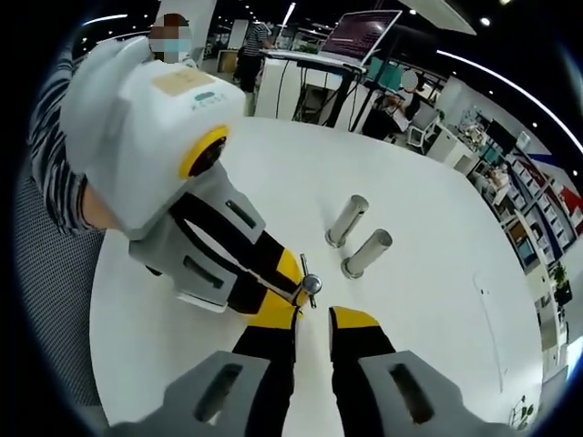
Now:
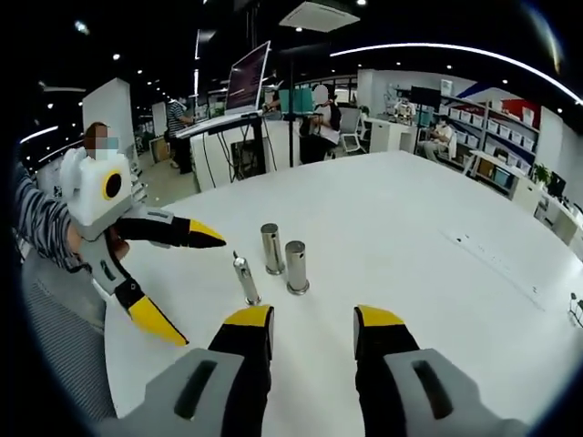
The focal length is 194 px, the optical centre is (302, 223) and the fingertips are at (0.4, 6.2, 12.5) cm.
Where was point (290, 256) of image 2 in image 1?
[373, 243]
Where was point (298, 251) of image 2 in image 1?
[385, 244]
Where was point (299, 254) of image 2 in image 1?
[384, 247]
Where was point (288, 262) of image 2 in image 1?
[364, 246]
